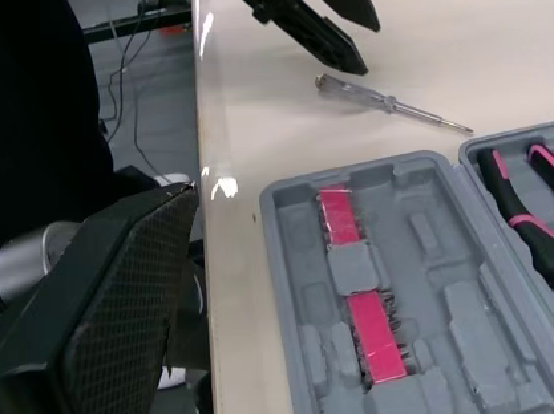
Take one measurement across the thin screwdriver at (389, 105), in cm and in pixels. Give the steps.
Real size ~ 12.8 cm
Opposite edges: (315, 80), (472, 133)
Size in pixels = sqrt((472 - 315)**2 + (133 - 80)**2) = 166 px
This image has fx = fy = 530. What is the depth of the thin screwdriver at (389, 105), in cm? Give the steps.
Distance from the camera = focal length * real size / size in pixels = 530 * 12.8 / 166 = 40.9 cm
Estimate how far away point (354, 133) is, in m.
0.380
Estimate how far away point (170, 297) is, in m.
0.085
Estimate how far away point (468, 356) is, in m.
0.239
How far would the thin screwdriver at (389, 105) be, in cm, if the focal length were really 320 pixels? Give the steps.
Distance from the camera = focal length * real size / size in pixels = 320 * 12.8 / 166 = 24.7 cm
